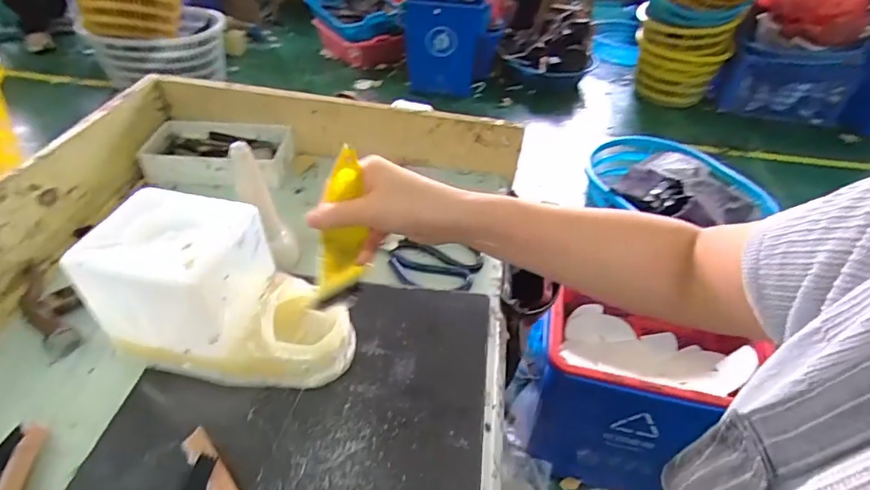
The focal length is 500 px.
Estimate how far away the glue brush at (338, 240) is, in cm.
39.9
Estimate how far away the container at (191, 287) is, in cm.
42.4
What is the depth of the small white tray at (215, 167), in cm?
70.9
